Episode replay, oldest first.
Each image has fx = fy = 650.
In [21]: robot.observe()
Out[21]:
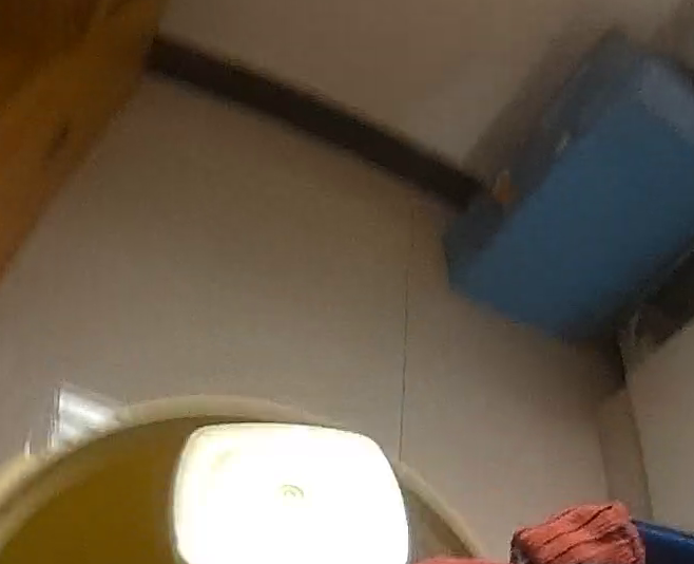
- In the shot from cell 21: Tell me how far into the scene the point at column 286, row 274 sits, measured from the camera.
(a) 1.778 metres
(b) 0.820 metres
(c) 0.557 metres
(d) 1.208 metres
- b
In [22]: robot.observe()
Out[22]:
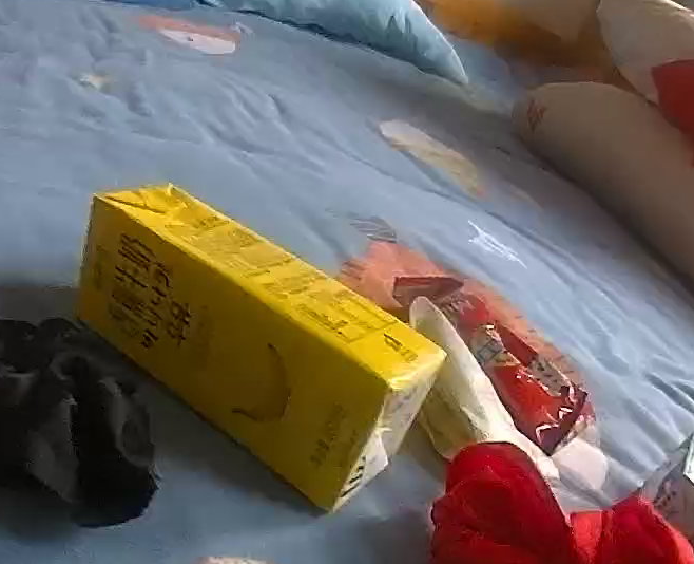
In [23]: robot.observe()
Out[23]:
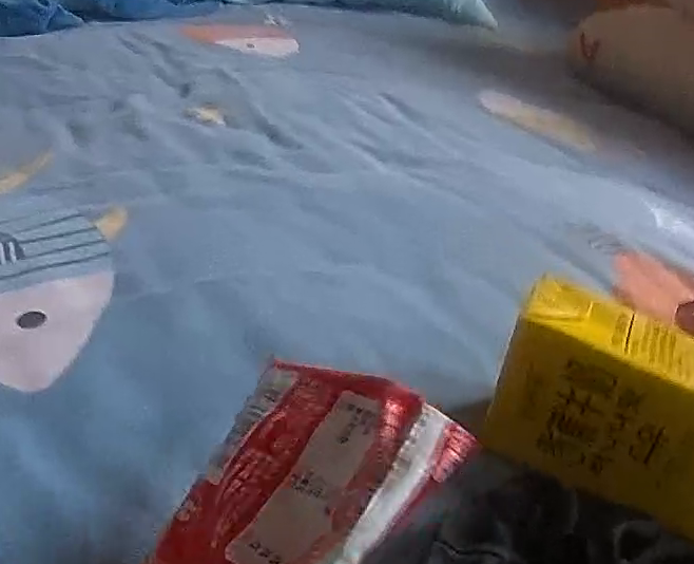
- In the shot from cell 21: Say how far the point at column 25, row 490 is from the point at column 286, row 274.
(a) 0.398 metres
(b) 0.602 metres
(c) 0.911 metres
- b
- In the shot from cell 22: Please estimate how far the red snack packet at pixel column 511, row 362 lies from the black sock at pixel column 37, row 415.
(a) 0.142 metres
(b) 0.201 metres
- b
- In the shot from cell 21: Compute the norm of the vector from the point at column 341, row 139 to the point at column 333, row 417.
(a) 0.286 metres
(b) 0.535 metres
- b
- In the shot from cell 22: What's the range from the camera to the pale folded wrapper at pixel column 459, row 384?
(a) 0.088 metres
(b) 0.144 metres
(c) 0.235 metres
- c
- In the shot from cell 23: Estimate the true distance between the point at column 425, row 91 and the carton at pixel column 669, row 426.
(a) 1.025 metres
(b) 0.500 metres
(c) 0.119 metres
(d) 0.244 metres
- b
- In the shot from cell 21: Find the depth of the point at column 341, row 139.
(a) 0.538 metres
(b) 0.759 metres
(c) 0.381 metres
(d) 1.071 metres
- d
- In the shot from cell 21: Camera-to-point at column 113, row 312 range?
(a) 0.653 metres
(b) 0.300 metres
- a
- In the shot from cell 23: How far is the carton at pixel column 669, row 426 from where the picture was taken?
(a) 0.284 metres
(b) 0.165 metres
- b
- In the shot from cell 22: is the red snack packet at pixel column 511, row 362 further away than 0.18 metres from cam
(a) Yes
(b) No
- a
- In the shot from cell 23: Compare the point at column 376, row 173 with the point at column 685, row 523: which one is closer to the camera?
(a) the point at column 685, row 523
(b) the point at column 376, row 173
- a
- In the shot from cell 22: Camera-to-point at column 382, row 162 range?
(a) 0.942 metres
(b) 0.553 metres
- b
